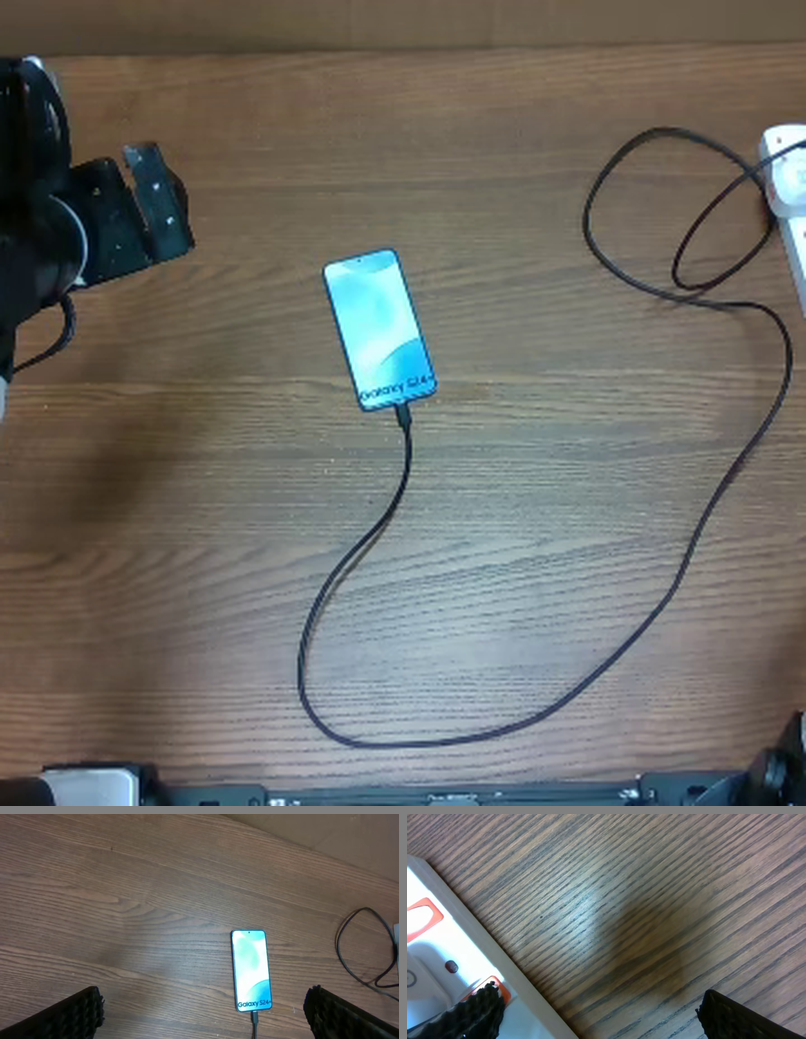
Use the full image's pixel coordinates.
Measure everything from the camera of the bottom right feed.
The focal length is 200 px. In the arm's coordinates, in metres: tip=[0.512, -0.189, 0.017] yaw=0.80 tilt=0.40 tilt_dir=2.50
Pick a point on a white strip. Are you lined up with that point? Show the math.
White strip: pixel (507, 956)
Spot straight below the gripper: (606, 984)
Error right in the picture ≈ -0.058 m
Error up in the picture ≈ 0.016 m
Picture right, in the arm's axes = (cos(yaw), sin(yaw)) = (cos(0.80), sin(0.80)) = (0.697, 0.717)
Picture up, in the arm's axes = (-sin(yaw), cos(yaw)) = (-0.717, 0.697)
Move = error right × picture right + error up × picture up = -0.058 × (0.697, 0.717) + 0.016 × (-0.717, 0.697) = (-0.052, -0.030) m
Target = tip + move = (0.512, -0.189) + (-0.052, -0.030) = (0.460, -0.219) m
Distance to move = √((-0.052)² + (-0.030)²) = 0.060 m
Lined up (within 0.02 m)? 0.060 ≥ 0.02, so no
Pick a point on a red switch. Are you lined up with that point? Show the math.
Red switch: pixel (504, 993)
Spot straight below the gripper: (606, 984)
Error right in the picture ≈ -0.051 m
Error up in the picture ≈ 0.001 m
Picture right, in the arm's axes = (cos(yaw), sin(yaw)) = (cos(0.80), sin(0.80)) = (0.697, 0.717)
Picture up, in the arm's axes = (-sin(yaw), cos(yaw)) = (-0.717, 0.697)
Move = error right × picture right + error up × picture up = -0.051 × (0.697, 0.717) + 0.001 × (-0.717, 0.697) = (-0.036, -0.036) m
Target = tip + move = (0.512, -0.189) + (-0.036, -0.036) = (0.476, -0.225) m
Distance to move = √((-0.036)² + (-0.036)²) = 0.051 m
Lined up (within 0.02 m)? 0.051 ≥ 0.02, so no
